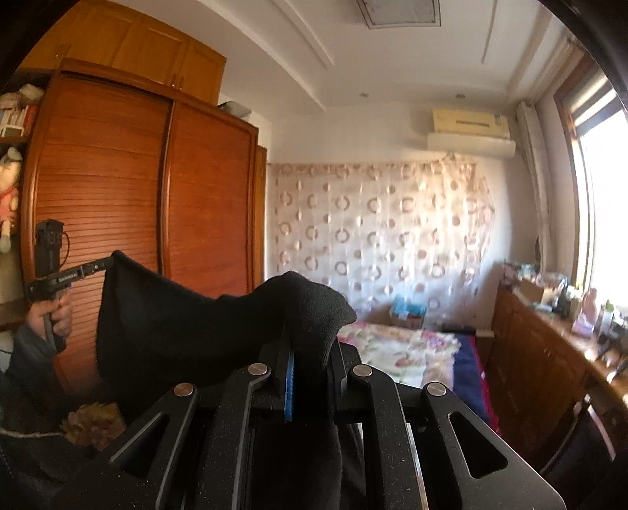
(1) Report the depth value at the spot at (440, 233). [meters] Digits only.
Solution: 1.905
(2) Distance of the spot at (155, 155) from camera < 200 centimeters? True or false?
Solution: true
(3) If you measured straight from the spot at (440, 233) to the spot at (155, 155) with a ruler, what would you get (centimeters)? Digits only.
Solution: 216.7
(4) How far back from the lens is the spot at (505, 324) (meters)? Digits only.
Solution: 1.431
